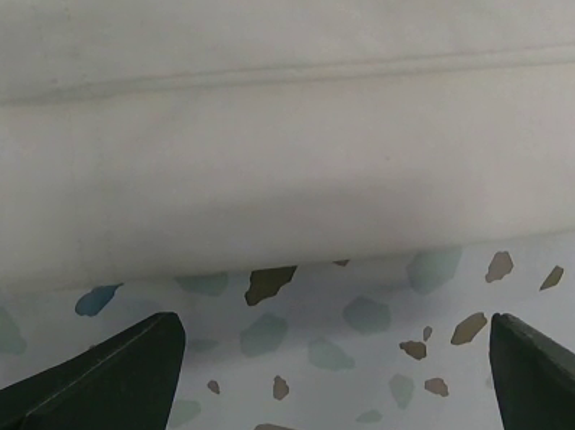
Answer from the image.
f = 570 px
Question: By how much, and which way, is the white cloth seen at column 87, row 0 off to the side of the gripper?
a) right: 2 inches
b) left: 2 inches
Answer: b)

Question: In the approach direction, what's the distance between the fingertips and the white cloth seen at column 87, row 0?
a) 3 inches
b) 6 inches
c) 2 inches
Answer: c)

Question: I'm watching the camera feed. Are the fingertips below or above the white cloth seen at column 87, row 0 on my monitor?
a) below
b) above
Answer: a)

